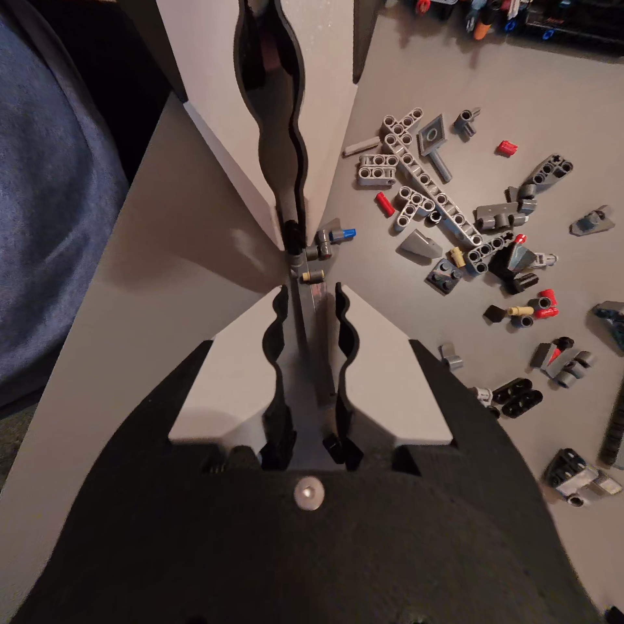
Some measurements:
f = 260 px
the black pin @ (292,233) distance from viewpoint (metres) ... 0.126
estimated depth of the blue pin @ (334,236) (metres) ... 0.159
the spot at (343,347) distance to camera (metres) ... 0.110
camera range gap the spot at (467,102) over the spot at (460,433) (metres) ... 0.105
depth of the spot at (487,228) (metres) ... 0.159
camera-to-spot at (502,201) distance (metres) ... 0.164
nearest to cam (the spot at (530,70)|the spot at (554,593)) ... spot at (554,593)
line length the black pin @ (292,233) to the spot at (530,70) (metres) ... 0.196
